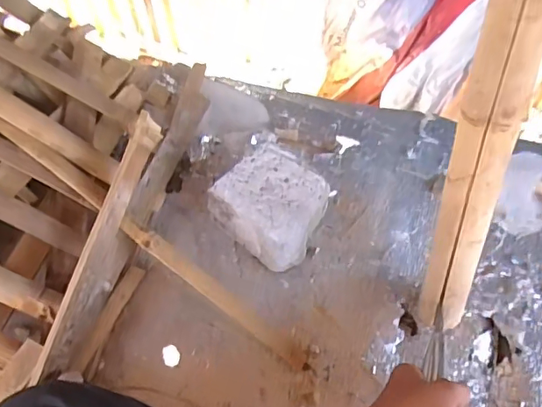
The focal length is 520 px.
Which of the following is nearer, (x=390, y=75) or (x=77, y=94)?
(x=77, y=94)

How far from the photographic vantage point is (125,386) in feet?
1.872

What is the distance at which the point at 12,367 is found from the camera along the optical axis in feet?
1.740

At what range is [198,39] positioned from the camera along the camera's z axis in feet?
5.821

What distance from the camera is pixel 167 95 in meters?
0.821

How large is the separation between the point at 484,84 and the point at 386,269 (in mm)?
313

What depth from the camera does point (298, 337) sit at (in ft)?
2.004

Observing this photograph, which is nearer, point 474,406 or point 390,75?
point 474,406

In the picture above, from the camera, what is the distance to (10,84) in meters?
0.728

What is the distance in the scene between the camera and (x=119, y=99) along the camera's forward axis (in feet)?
2.466

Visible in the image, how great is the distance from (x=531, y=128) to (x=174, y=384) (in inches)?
45.98

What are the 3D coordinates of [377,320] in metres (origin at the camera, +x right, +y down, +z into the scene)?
(0.126, 0.138, 0.620)

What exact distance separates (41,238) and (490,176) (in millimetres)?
481

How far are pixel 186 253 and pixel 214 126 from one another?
0.238 m

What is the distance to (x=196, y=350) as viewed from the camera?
1.954ft

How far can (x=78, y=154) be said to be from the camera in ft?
2.156

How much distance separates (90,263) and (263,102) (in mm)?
397

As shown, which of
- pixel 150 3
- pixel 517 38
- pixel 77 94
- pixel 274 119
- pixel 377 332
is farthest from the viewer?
pixel 150 3

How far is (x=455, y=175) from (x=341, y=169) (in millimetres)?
285

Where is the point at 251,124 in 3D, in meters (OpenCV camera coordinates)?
(-0.031, -0.127, 0.836)

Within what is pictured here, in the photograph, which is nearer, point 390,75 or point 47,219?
point 47,219

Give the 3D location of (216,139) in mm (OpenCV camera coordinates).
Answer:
(-82, -96, 783)

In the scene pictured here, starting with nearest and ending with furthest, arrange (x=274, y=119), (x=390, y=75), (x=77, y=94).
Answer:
(x=77, y=94) < (x=274, y=119) < (x=390, y=75)
